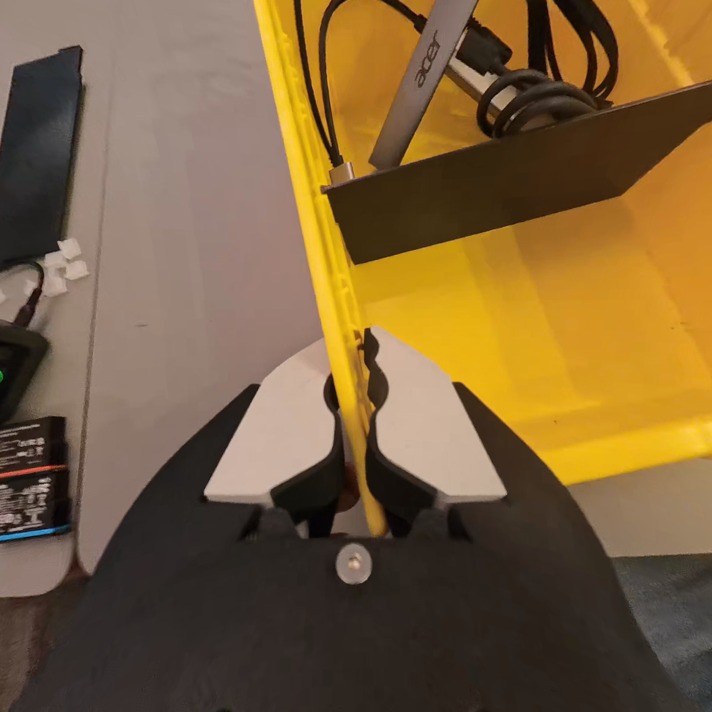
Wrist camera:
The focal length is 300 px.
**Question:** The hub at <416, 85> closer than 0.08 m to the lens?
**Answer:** No.

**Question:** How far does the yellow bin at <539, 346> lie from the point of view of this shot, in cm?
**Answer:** 18.1 cm.

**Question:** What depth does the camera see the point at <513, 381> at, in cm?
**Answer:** 17.9 cm.

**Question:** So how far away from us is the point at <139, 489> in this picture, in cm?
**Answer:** 20.0 cm.

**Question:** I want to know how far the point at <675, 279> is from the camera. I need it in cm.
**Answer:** 17.4 cm.

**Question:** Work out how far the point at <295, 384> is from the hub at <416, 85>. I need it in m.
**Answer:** 0.199 m.

